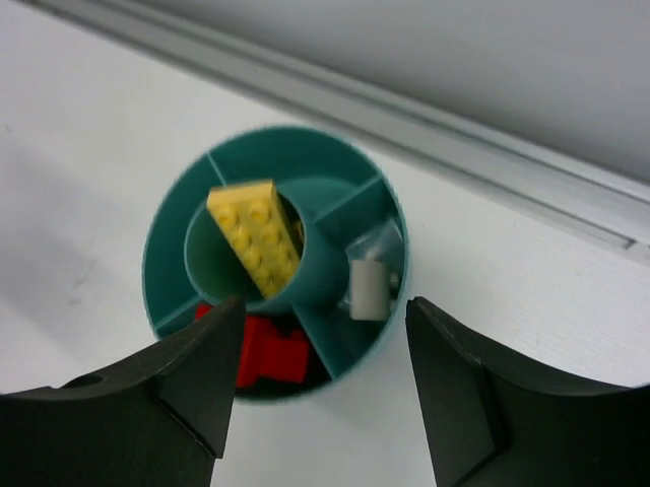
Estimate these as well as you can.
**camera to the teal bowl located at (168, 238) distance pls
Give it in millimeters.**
237 mm.

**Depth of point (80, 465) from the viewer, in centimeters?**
5.5 cm.

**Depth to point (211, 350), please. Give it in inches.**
4.2 in.

